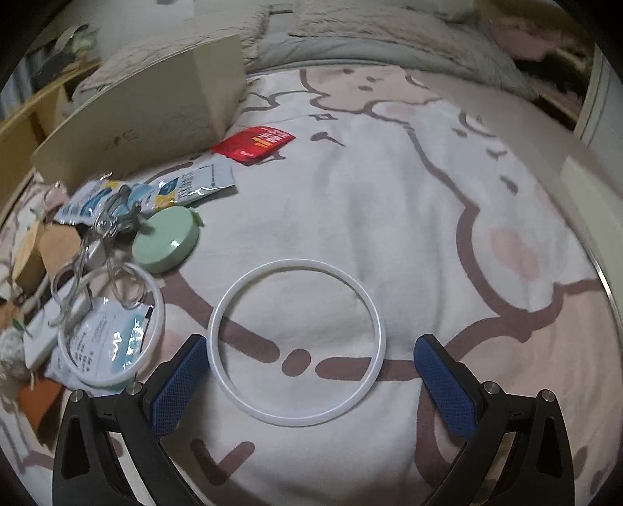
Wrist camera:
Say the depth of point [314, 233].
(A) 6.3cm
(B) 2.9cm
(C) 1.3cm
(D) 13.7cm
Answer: D
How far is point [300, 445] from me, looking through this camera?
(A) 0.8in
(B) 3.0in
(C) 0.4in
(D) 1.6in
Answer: B
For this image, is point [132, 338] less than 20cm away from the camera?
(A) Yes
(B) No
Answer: A
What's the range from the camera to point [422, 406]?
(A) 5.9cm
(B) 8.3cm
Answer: B
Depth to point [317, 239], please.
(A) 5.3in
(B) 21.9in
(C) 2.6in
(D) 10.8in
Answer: A
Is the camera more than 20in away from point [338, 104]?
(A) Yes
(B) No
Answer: B
